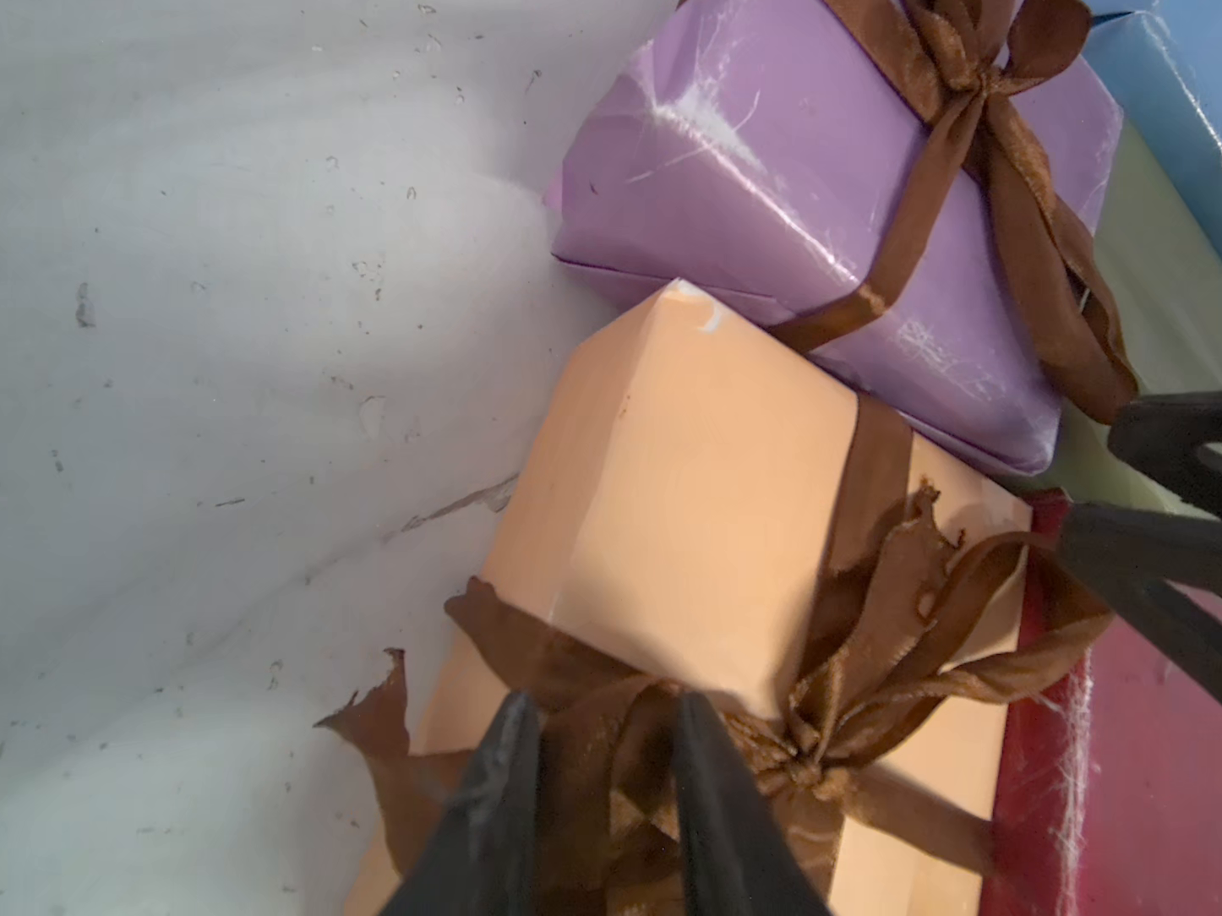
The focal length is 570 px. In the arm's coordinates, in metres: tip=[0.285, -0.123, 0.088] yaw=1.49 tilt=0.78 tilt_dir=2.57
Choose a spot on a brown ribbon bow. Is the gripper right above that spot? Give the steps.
Brown ribbon bow: at (936, 51)
Spot straight below the gripper: (617, 724)
Offset right in the picture ≈ 0.082 m
Offset up in the picture ≈ 0.139 m
Picture right, in the arm's axes = (cos(yaw), sin(yaw)) = (cos(1.49), sin(1.49)) = (0.081, 0.997)
Picture up, in the arm's axes = (-sin(yaw), cos(yaw)) = (-0.997, 0.081)
Move = offset right × picture right + offset up × picture up = 0.082 × (0.081, 0.997) + 0.139 × (-0.997, 0.081) = (-0.132, 0.093) m
Goal = tip + move = (0.285, -0.123) + (-0.132, 0.093) = (0.153, -0.030) m
Distance to move = √((-0.132)² + 0.093²) = 0.161 m
Lined up (within 0.02 m)? 0.161 ≥ 0.02, so no
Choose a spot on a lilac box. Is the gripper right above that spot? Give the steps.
Lilac box: at (744, 149)
Spot straight below the gripper: (617, 724)
Offset right in the picture ≈ 0.024 m
Offset up in the picture ≈ 0.100 m
Picture right, in the arm's axes = (cos(yaw), sin(yaw)) = (cos(1.49), sin(1.49)) = (0.081, 0.997)
Picture up, in the arm's axes = (-sin(yaw), cos(yaw)) = (-0.997, 0.081)
Move = offset right × picture right + offset up × picture up = 0.024 × (0.081, 0.997) + 0.100 × (-0.997, 0.081) = (-0.098, 0.032) m
Goal = tip + move = (0.285, -0.123) + (-0.098, 0.032) = (0.187, -0.091) m
Distance to move = √((-0.098)² + 0.032²) = 0.103 m
Lined up (within 0.02 m)? 0.103 ≥ 0.02, so no
